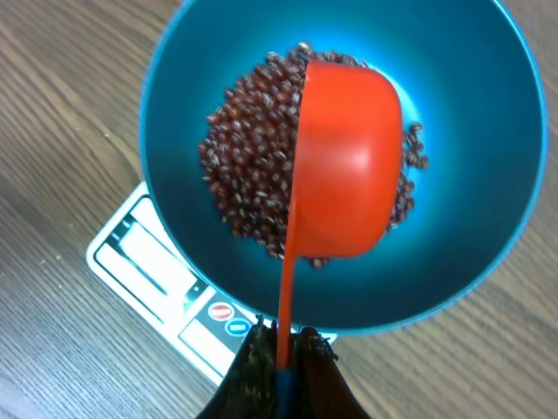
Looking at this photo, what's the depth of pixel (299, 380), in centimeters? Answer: The camera is 7 cm from pixel (299, 380).
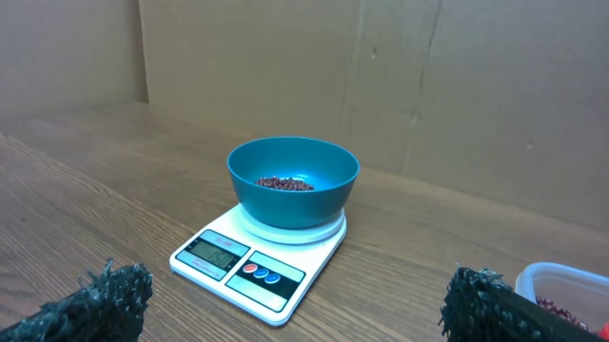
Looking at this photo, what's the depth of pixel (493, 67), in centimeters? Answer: The camera is 50 cm from pixel (493, 67).
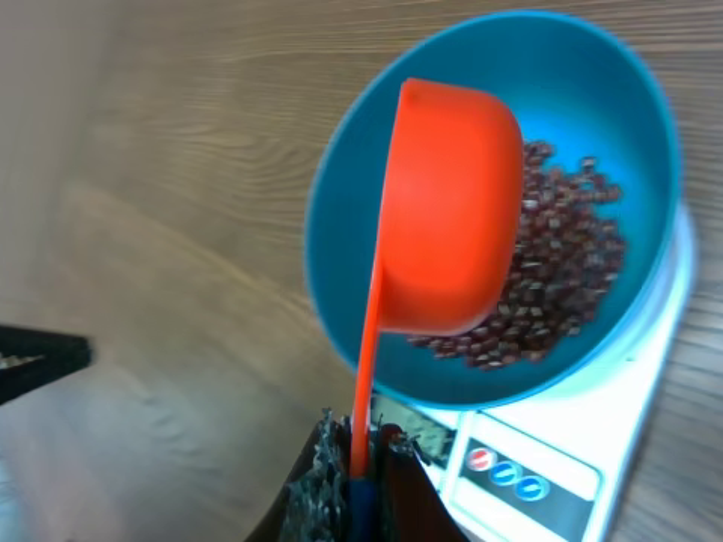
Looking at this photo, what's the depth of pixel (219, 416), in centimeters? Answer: The camera is 43 cm from pixel (219, 416).
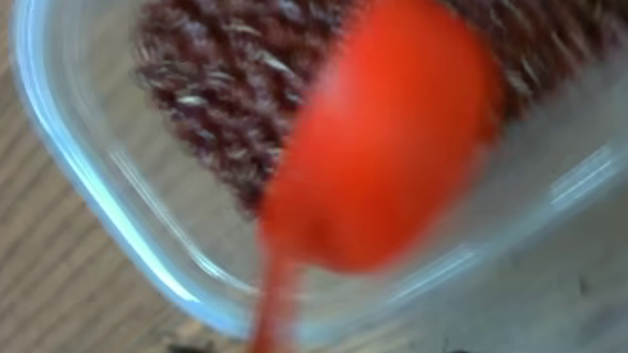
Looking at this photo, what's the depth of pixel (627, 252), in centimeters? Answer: The camera is 19 cm from pixel (627, 252).
